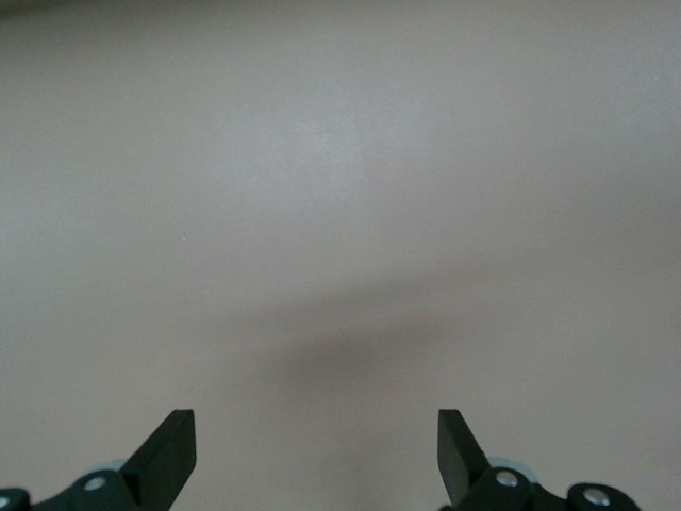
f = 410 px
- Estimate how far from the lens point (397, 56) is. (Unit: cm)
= 54.5
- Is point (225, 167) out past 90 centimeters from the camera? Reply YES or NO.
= NO
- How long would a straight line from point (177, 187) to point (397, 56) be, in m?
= 0.346
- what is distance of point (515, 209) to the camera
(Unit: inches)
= 22.7
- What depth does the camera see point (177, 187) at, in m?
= 0.565
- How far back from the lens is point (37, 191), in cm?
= 56.3
